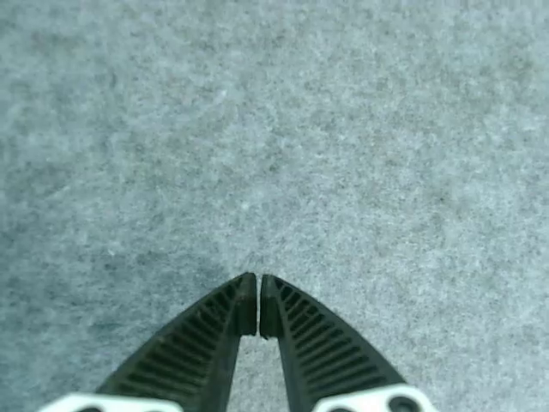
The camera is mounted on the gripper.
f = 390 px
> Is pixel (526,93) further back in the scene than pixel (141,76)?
yes
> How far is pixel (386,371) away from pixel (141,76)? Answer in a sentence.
The distance of pixel (386,371) from pixel (141,76) is about 14.2 cm.
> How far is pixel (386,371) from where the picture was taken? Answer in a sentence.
Pixel (386,371) is at a depth of 8.4 cm.
